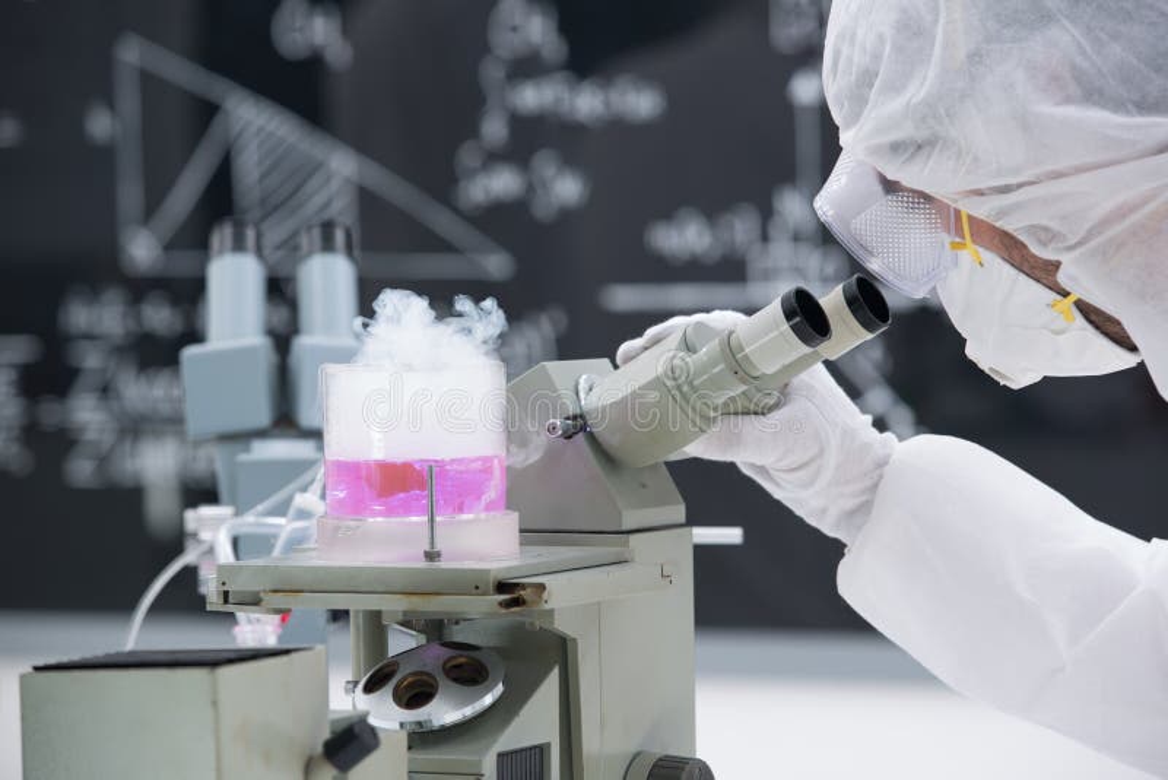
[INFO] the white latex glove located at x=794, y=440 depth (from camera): 108.7cm
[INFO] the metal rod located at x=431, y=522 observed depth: 95.4cm
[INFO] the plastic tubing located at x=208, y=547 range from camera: 119.3cm
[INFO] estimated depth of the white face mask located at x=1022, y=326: 110.0cm
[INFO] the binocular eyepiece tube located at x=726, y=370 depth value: 99.9cm
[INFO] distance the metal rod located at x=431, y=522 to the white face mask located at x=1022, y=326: 36.4cm
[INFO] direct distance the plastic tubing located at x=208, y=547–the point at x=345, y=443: 22.9cm
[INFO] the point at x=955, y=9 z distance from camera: 95.9cm
